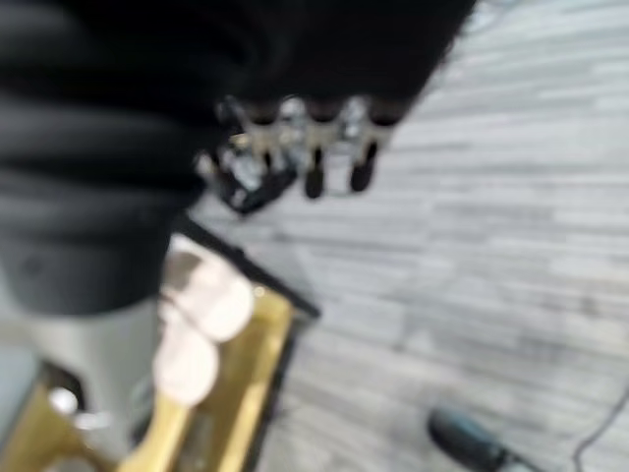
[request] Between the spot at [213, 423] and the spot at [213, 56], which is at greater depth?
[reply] the spot at [213, 423]
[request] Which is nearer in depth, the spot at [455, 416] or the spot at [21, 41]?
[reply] the spot at [21, 41]
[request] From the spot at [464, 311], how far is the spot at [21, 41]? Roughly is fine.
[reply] 0.68 m
